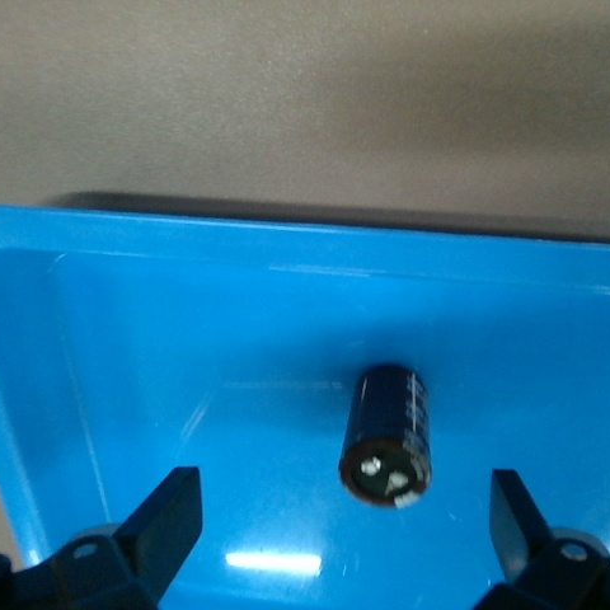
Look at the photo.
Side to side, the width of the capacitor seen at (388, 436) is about 2.8 centimetres.
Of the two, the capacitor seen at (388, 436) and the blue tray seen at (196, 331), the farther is the blue tray.
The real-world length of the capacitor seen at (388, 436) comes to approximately 5.2 centimetres.
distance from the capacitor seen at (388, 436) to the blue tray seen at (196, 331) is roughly 9.1 centimetres
